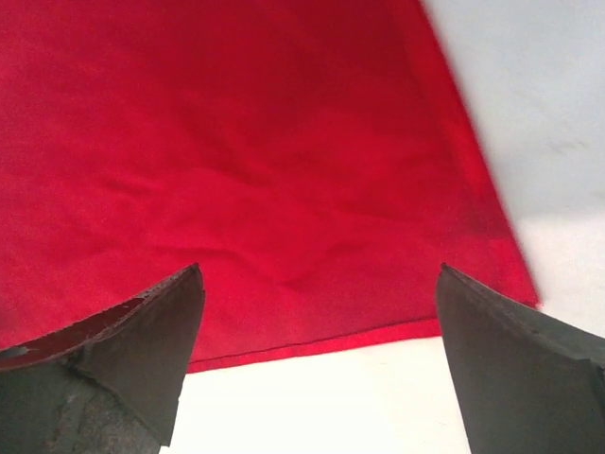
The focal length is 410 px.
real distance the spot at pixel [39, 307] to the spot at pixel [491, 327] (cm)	34.6
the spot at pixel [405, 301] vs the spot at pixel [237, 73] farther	spot at pixel [405, 301]
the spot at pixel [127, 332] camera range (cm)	9.2
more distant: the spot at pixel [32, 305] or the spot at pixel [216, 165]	spot at pixel [32, 305]
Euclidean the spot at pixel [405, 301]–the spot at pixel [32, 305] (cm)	30.1
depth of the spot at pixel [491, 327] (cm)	9.9
